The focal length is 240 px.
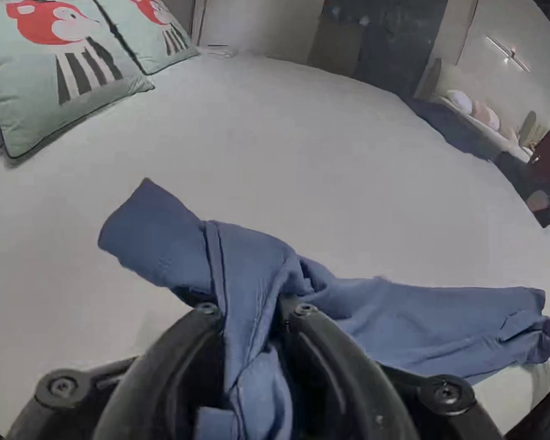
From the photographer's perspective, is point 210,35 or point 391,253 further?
point 210,35

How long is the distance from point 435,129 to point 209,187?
966 millimetres

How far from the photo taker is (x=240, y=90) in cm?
60.9

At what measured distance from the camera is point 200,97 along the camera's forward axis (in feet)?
1.72

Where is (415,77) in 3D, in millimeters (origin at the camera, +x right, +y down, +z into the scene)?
(1829, -1745, 2394)

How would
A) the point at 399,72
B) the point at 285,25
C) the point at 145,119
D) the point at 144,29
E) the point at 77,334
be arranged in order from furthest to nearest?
the point at 399,72 → the point at 285,25 → the point at 144,29 → the point at 145,119 → the point at 77,334

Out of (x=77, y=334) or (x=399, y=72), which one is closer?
(x=77, y=334)

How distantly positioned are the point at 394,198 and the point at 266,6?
2619 millimetres

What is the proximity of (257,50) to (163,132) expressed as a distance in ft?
8.11

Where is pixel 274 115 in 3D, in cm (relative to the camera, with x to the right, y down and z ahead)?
(0.1, -24.0, 52.4)

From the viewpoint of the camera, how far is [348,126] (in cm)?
57.5

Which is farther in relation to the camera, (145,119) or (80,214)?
(145,119)

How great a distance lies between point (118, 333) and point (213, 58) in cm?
106.2

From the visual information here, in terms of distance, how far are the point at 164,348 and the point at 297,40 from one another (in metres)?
2.88

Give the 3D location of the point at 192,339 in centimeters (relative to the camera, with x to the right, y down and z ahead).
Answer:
(-2.8, 4.2, 7.6)

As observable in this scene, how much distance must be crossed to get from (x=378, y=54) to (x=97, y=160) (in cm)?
306.1

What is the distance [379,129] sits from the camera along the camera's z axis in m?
0.62

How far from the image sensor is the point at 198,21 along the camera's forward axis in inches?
74.47

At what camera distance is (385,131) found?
62.3 cm

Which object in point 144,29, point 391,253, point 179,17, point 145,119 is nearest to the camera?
point 391,253

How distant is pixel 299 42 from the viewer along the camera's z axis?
216.4 cm

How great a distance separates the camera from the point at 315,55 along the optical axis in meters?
1.54

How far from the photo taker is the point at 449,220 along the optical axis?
1.295ft
